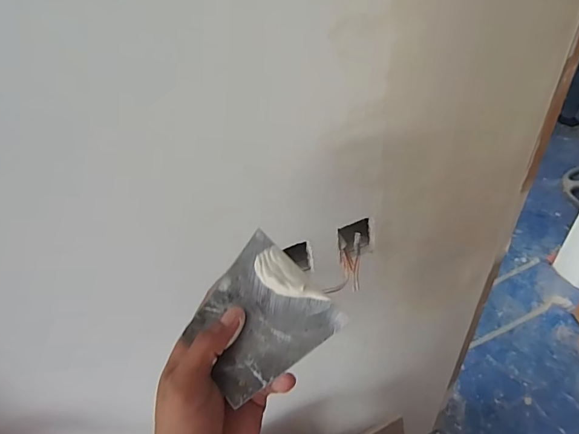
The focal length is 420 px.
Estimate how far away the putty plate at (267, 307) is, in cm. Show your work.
Edge pixels: (213, 381), (325, 294)
Physical span: about 10.6 cm
Span in the image = sqrt((325 - 213)^2 + (381 - 294)^2) = 142 px
Depth = focal length * physical span / span in the image = 420 * 10.6 / 142 = 31.4 cm
